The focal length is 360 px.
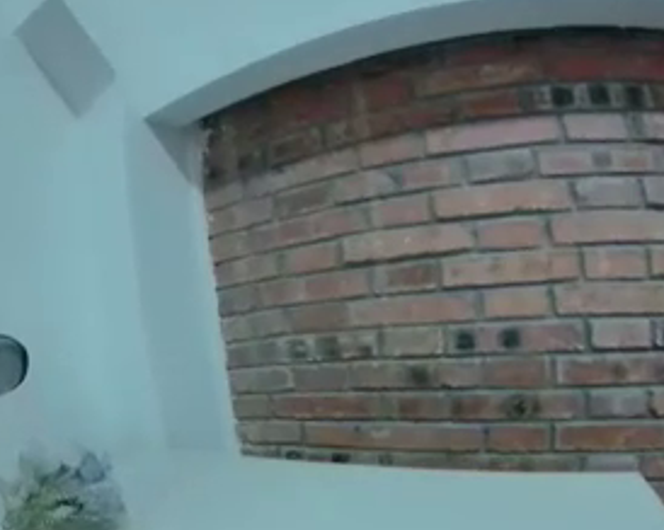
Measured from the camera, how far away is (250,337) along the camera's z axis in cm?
76.9

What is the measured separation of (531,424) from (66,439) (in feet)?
2.864

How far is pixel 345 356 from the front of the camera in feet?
2.281

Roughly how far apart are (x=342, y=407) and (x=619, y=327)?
0.529 m

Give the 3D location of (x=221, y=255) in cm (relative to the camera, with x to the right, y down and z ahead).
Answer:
(-24.5, -2.8, 81.4)

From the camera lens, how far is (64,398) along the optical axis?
55.7cm

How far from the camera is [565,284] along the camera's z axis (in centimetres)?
58.4

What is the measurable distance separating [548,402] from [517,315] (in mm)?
164

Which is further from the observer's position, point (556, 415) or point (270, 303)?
point (270, 303)

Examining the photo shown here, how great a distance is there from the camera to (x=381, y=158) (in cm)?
71.3

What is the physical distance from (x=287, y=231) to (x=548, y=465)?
0.678 meters

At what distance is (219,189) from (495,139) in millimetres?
569

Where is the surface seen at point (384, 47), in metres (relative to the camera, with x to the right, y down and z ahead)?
(0.094, -0.395, 0.657)

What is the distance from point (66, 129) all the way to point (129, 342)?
0.498m

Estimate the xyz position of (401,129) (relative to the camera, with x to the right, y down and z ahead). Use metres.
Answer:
(0.128, -0.257, 0.706)

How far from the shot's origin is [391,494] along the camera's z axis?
37.0 centimetres

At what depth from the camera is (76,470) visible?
30.1 cm

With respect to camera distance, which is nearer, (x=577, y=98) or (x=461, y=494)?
(x=461, y=494)

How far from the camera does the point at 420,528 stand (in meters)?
0.293

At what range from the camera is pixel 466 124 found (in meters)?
0.668

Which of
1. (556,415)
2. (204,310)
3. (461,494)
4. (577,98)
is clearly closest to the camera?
(461,494)

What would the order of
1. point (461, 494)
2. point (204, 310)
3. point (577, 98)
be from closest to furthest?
point (461, 494), point (577, 98), point (204, 310)

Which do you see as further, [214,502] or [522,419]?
[522,419]
